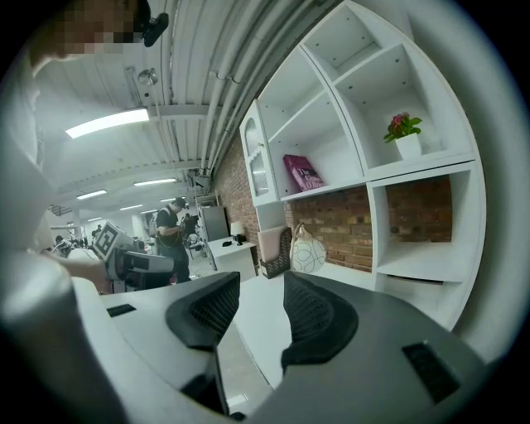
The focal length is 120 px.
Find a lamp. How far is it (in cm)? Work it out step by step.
Location: (306, 252)
Edge pixels: (291, 248), (324, 248)
Apparent size = 324 − 291 = 33 px
Real size ≈ 11.7 cm
Depth = focal length × real size ÷ apparent size = 120 × 11.7 ÷ 33 = 42.5 cm
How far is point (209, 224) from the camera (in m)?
2.744
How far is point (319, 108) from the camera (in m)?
0.381
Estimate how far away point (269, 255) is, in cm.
83.4
